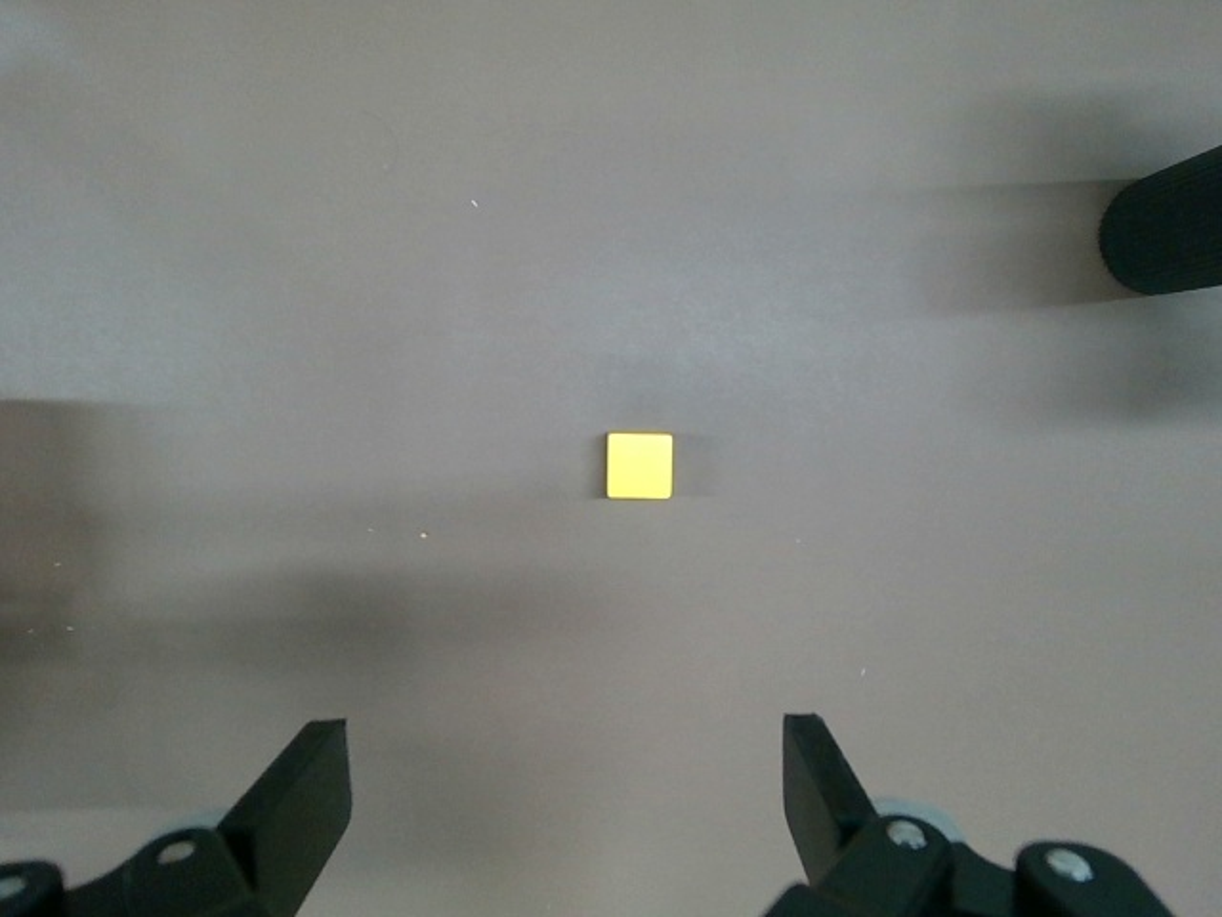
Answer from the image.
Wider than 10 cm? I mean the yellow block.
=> no
